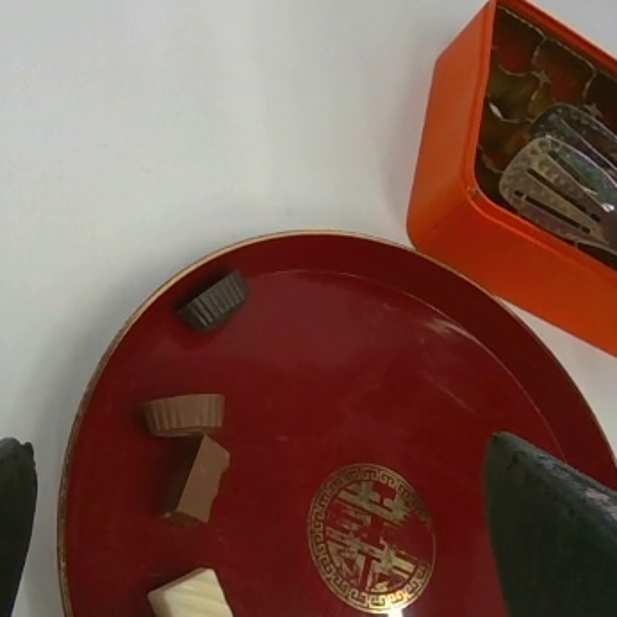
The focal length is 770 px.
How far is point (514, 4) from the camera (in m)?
0.485
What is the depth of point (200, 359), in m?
0.358
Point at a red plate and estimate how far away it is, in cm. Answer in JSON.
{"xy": [373, 366], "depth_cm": 40.2}
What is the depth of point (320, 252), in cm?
39.8
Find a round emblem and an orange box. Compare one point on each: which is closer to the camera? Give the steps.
Round emblem: pixel (368, 518), depth: about 36.6 cm
Orange box: pixel (546, 273), depth: about 43.2 cm
Compare the depths: 36.6 < 43.2
Closer: round emblem
